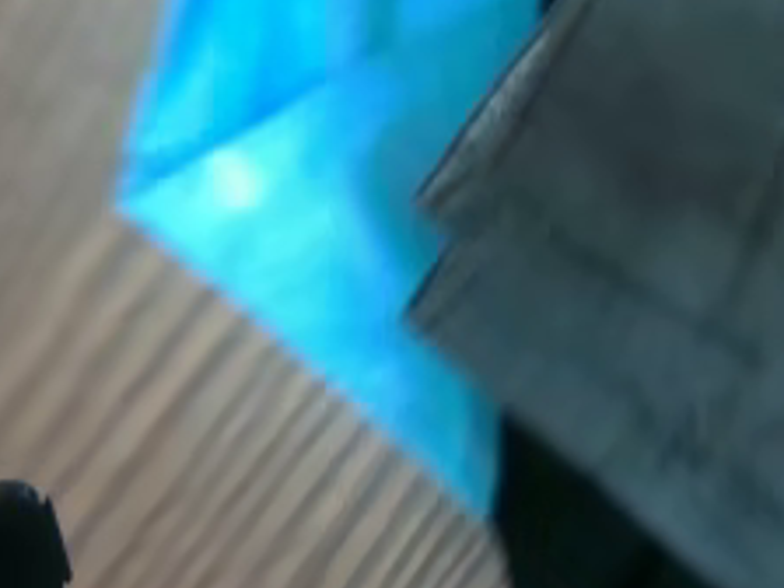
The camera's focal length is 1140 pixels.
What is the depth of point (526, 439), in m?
0.20
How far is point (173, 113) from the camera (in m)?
0.20
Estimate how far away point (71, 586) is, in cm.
22.5
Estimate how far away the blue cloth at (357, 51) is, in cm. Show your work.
Real size ~ 6.0 cm
Edge pixels: (167, 23), (499, 73)
Size in pixels = sqrt((499 - 167)**2 + (73 - 23)**2) = 336 px
Depth = focal length * real size / size in pixels = 1140 * 6.0 / 336 = 20.4 cm
